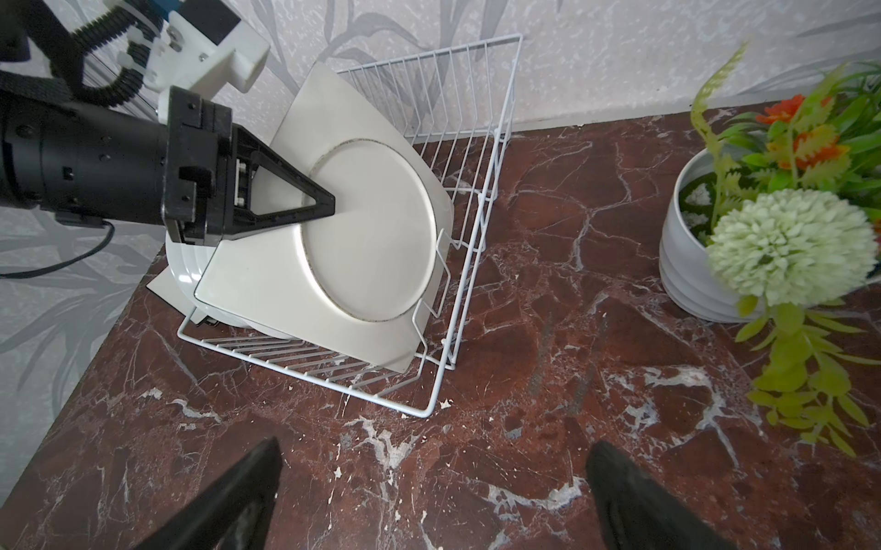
Question: As seen from the wrist camera, should the plant pot @ x=693, y=287 be pushed left or right so that it lines up with the gripper?
Answer: Left

Question: To withdraw sideways from the square cream plate @ x=331, y=279, should the gripper move to the left or to the right?
Answer: Right

